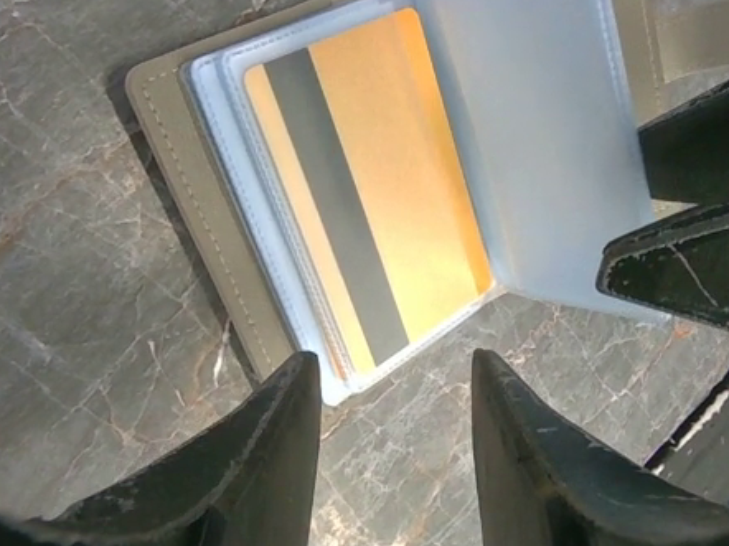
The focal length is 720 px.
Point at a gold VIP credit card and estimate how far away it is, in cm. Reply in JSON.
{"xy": [345, 94], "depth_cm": 17.8}
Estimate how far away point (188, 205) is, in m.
0.168
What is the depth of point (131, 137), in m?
0.162
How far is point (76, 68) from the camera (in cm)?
15.3
